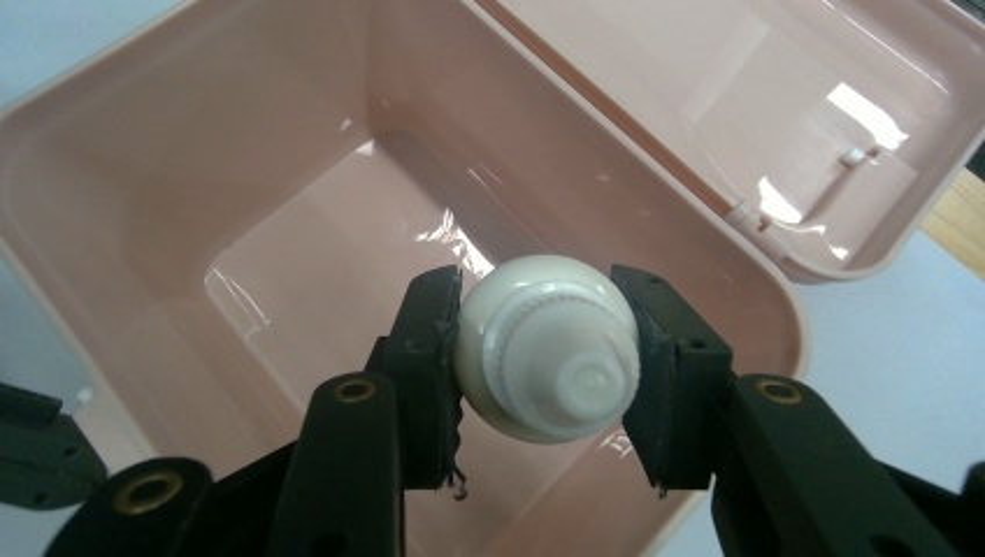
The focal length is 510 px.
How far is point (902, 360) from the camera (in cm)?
26.7
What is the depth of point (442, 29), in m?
0.20
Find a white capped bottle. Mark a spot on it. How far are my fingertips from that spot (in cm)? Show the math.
Where the fingertips would meet: at (531, 307), depth ≈ 11.2 cm
White capped bottle: at (547, 349), depth ≈ 7.6 cm
Forward = object depth - fingertip depth = 7.6 - 11.2 = -3.6 cm
Right of the fingertips ≈ 0.0 cm
Down from the fingertips ≈ 0.4 cm
Straight-line distance = sqrt(forward^2 + right^2 + down^2) = sqrt((-3.6)^2 + 0.0^2 + 0.4^2) = 3.6 cm
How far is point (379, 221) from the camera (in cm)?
27.7
